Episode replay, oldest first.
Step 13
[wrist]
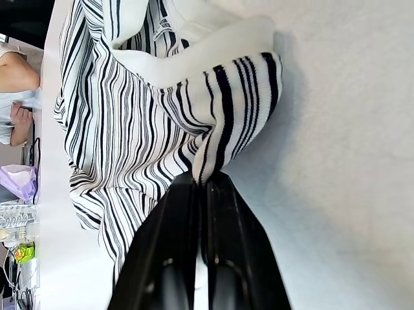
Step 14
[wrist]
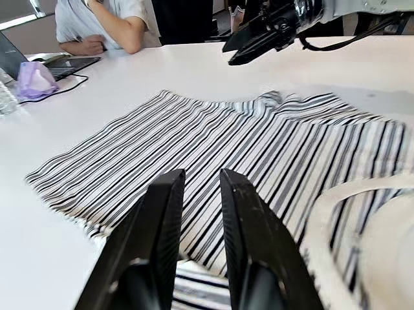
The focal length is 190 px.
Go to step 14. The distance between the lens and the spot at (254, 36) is 29 cm.
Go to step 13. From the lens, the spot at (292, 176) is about 8 cm away.
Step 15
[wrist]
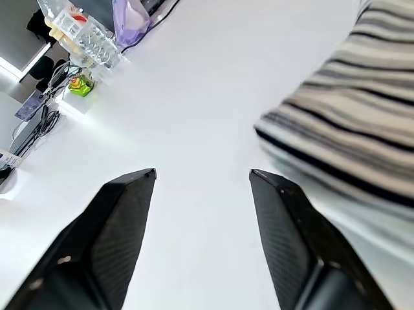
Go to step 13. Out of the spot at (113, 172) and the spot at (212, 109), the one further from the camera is the spot at (113, 172).
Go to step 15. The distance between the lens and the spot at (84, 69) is 58 cm.
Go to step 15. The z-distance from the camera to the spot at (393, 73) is 11 cm.
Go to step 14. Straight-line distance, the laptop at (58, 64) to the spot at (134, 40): 38 cm.
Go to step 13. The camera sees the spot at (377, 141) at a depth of 7 cm.
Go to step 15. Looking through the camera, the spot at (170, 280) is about 13 cm away.
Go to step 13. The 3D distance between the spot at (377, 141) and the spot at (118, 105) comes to 20 cm.
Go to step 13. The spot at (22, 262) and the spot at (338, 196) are 84 cm apart.
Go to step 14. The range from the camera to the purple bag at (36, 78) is 59 cm.
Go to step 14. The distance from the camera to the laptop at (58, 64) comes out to 88 cm.
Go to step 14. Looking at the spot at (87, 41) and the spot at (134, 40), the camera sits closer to the spot at (134, 40).
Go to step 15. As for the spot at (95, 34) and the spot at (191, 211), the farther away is the spot at (95, 34).
